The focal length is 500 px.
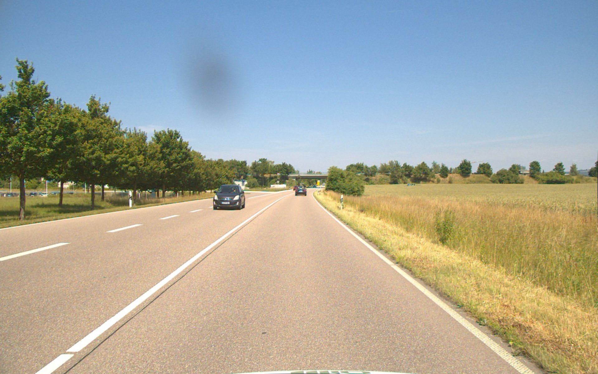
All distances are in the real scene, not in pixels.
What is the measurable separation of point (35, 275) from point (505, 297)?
288 inches

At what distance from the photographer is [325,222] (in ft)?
67.3

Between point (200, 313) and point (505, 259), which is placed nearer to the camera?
point (200, 313)

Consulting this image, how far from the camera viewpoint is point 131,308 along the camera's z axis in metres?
6.25

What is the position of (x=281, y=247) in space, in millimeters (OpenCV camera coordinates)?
(-553, 1492, 12393)

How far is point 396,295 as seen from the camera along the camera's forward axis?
7133 mm

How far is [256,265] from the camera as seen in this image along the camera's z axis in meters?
9.51

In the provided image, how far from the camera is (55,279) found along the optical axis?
8.04 metres

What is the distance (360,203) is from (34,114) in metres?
20.7

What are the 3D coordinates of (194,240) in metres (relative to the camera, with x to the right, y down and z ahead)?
(-2.96, 1.47, 13.65)

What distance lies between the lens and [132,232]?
15.7m

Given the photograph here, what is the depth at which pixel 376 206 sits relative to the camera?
89.5 ft

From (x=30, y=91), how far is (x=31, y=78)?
30.8 inches

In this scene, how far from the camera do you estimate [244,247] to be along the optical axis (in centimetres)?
1233

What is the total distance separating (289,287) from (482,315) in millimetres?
2835

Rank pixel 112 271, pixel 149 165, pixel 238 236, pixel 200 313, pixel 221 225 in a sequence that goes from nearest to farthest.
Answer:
pixel 200 313, pixel 112 271, pixel 238 236, pixel 221 225, pixel 149 165

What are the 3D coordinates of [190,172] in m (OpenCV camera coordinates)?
(-13.31, -1.31, 58.94)

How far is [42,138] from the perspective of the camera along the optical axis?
90.1 ft

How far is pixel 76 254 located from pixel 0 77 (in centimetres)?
1290

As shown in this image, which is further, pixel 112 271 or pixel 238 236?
pixel 238 236

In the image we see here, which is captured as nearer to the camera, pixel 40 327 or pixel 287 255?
pixel 40 327

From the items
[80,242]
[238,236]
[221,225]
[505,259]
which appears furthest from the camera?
[221,225]

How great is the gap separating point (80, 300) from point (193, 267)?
2879mm
